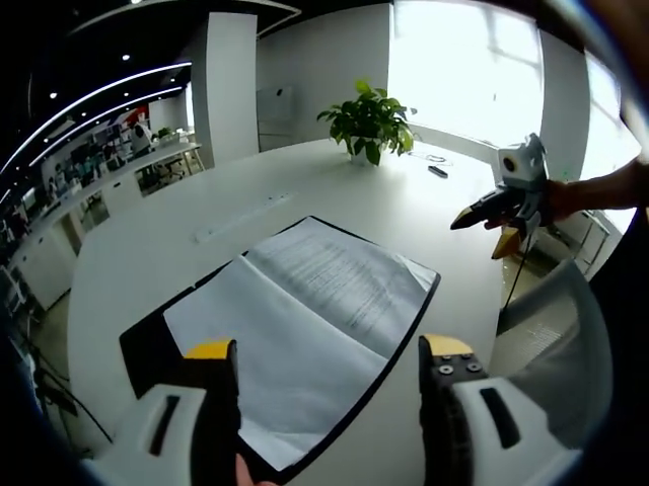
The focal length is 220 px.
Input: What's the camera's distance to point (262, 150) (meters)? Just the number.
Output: 3.443
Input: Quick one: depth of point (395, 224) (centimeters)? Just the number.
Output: 48.4
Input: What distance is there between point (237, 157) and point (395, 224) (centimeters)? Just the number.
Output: 282.7
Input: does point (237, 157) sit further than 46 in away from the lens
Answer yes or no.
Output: yes
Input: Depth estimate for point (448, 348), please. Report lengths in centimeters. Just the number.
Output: 8.2
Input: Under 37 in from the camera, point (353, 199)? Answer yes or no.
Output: yes
